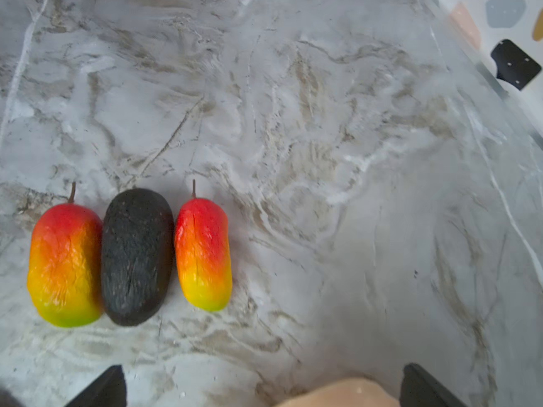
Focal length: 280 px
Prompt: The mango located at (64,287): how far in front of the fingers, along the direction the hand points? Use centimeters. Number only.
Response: 8.2

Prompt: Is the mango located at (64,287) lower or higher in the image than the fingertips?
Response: higher

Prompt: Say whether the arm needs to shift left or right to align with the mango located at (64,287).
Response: left

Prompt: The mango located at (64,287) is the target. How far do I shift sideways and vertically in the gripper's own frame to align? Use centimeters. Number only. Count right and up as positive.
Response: [-12.7, -3.0]

